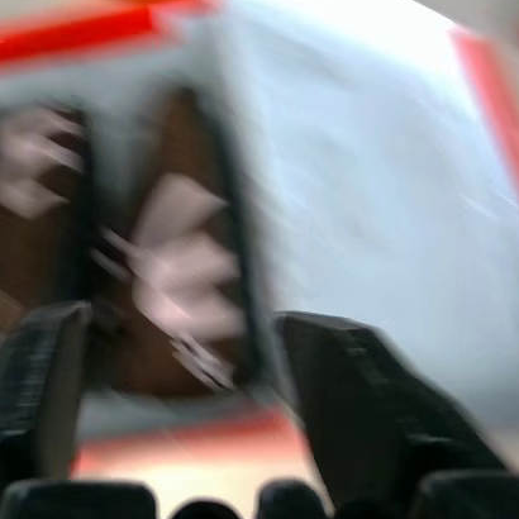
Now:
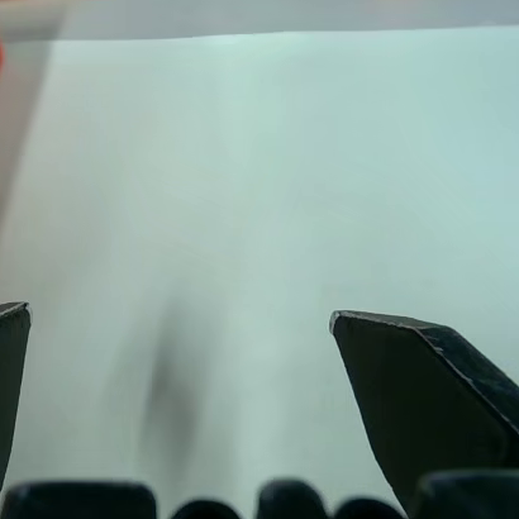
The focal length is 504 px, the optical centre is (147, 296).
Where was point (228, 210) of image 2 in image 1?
hidden
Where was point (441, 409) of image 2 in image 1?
on the gripper
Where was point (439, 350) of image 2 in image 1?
on the gripper
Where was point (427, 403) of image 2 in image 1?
on the gripper
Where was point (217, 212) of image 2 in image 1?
hidden
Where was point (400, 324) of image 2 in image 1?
on the gripper
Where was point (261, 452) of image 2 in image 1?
out of view
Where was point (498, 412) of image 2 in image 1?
on the gripper
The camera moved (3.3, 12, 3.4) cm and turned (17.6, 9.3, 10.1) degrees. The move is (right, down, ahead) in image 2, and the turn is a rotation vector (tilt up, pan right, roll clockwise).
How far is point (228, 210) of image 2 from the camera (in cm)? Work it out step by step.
Same point in image 1: hidden, so can't triangulate
Depth by eye: about 19.6 cm
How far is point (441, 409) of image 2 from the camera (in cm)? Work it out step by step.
Same point in image 1: it moves with the camera, so can't triangulate
Depth by eye: about 7.0 cm
